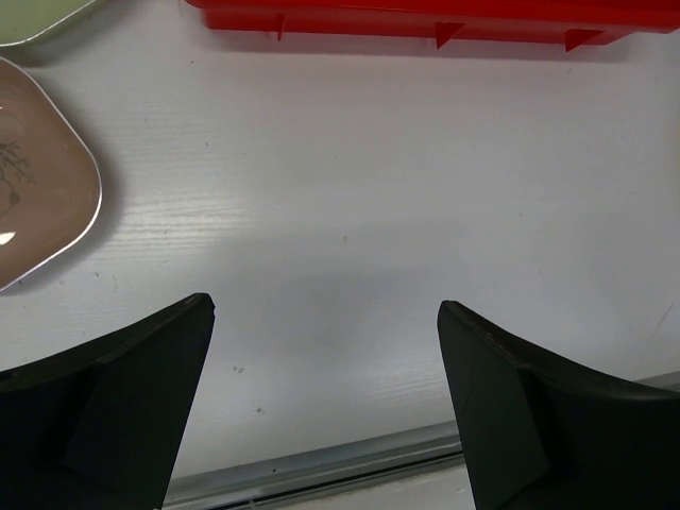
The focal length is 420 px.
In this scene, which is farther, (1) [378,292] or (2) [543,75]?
(2) [543,75]

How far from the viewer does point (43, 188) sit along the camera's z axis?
11.89 inches

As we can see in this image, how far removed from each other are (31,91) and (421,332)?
0.357 m

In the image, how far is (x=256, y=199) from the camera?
347mm

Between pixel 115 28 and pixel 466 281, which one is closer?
pixel 115 28

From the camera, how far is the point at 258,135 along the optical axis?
345 millimetres

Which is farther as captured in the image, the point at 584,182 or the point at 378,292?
the point at 584,182

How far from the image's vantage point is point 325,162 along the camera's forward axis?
1.184 feet

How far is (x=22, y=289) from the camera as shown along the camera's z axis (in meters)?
0.304

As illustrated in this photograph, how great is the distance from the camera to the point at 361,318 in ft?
1.231

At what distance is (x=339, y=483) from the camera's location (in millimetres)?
383

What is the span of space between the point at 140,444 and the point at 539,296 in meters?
0.412

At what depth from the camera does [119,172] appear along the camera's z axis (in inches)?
12.52

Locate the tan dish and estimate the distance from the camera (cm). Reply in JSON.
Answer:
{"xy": [37, 191], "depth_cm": 30.1}

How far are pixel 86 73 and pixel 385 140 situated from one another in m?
0.242

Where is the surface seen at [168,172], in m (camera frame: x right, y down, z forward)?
(-0.135, -0.068, 0.327)

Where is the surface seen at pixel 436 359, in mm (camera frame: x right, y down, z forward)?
(92, 96, 397)

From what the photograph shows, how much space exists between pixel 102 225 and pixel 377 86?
25.6cm
